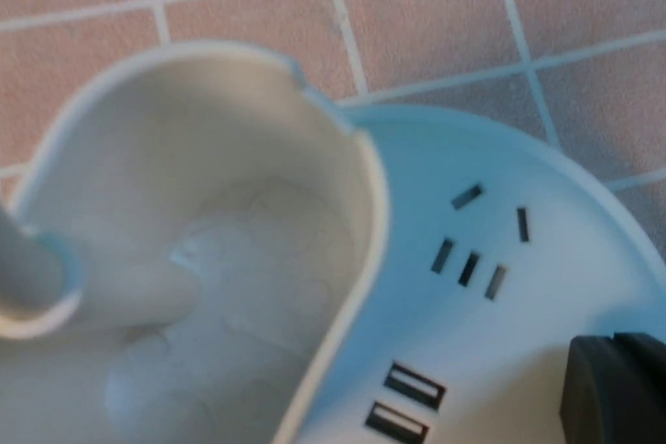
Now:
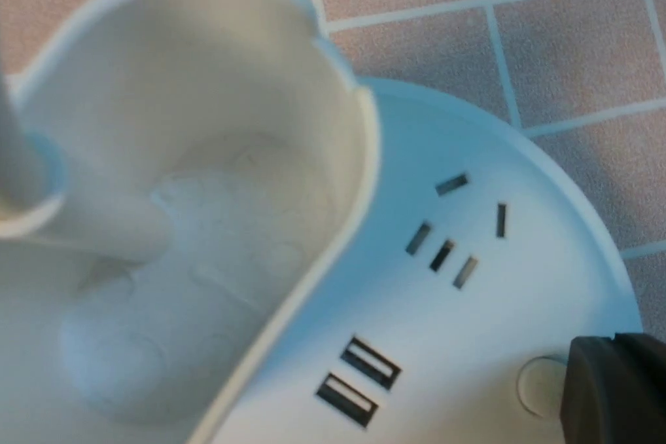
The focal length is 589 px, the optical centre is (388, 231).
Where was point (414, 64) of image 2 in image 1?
hidden
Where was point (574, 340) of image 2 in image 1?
on the gripper
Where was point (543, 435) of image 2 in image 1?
out of view
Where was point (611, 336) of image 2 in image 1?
on the gripper
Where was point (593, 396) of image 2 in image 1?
on the gripper
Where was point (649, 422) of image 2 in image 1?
on the gripper
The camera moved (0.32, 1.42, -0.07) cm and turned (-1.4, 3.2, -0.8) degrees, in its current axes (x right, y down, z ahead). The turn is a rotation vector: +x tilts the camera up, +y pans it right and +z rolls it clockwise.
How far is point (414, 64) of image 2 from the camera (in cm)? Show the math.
In image 1: hidden, so can't triangulate
Depth: about 14.8 cm
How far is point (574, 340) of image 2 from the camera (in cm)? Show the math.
In image 1: it moves with the camera, so can't triangulate
Depth: about 11.4 cm
